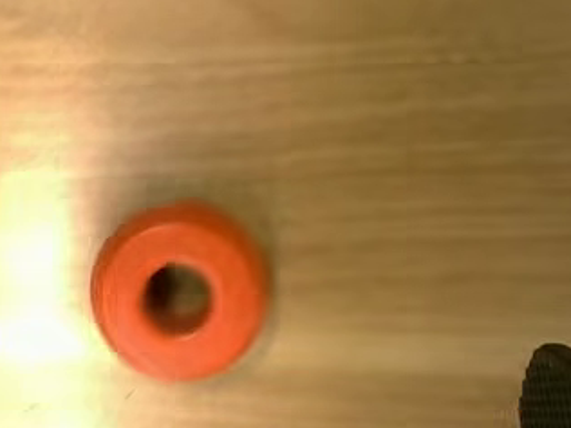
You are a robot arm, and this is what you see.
1. Give me the depth of point (336, 20). [mm] Return JSON.
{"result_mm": 181}
2. Give me the depth of point (129, 22). [mm] Return JSON.
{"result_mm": 176}
3. Give me the depth of point (506, 163). [mm] Return JSON.
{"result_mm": 190}
